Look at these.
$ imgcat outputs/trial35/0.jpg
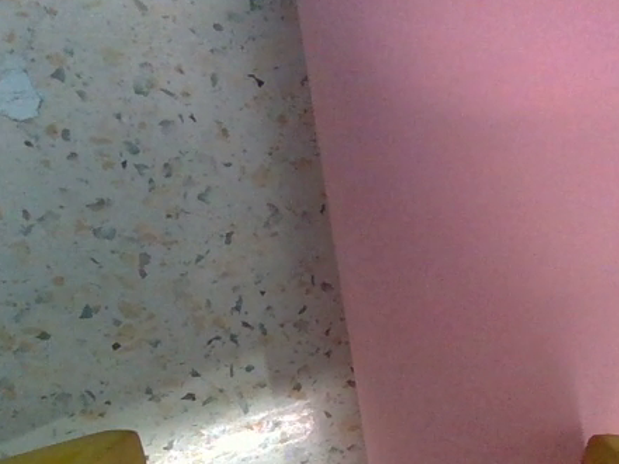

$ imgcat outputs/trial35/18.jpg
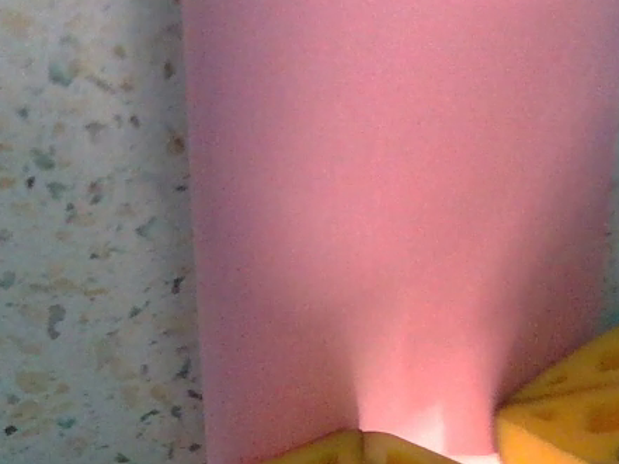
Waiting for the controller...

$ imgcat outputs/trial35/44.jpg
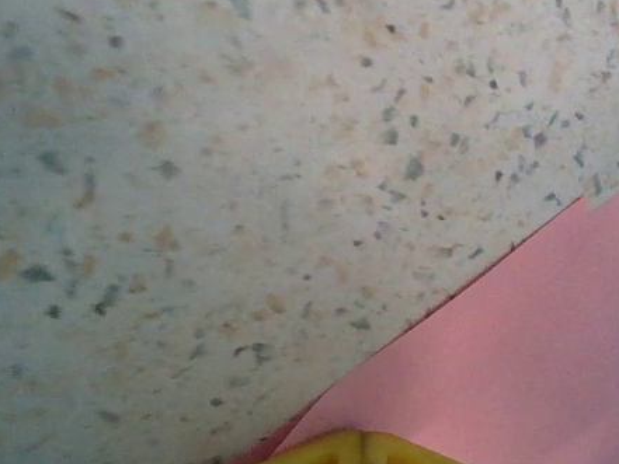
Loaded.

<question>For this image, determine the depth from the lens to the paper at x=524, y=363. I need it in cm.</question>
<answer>It's 10.8 centimetres away.</answer>
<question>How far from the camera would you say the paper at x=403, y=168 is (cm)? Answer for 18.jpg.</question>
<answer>9.7 centimetres from the camera.</answer>
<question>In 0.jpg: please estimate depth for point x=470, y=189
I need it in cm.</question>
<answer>Close to 8.7 centimetres.</answer>
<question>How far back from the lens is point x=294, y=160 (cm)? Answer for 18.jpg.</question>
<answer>Approximately 8.9 centimetres.</answer>
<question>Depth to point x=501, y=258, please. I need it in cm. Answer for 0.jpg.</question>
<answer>Approximately 8.8 centimetres.</answer>
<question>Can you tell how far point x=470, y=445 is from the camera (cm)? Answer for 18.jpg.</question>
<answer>I'd estimate 11.6 centimetres.</answer>
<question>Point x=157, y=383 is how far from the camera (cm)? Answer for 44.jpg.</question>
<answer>Depth: 7.3 centimetres.</answer>
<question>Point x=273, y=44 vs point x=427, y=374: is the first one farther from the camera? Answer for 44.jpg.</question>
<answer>No</answer>
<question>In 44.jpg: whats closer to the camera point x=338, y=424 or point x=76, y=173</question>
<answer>Point x=76, y=173, by the look of it.</answer>
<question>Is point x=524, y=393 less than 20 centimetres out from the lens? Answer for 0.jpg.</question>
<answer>Yes</answer>
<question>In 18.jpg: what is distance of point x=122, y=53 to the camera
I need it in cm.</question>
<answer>It's about 7.7 centimetres away.</answer>
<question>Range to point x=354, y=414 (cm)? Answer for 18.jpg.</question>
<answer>Its depth is about 10.2 centimetres.</answer>
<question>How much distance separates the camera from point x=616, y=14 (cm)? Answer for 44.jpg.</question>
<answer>Maybe 10.1 centimetres.</answer>
